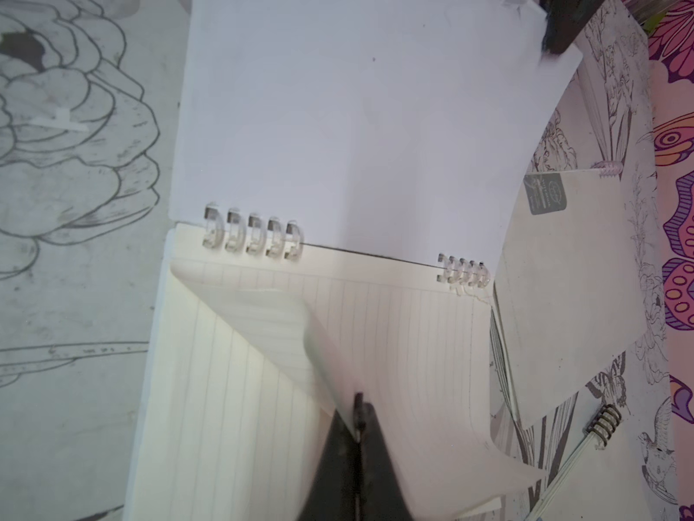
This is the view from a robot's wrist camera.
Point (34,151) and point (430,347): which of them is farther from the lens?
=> Point (430,347)
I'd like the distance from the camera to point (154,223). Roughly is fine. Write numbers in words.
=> Thirteen centimetres
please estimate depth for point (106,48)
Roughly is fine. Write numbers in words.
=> Thirteen centimetres
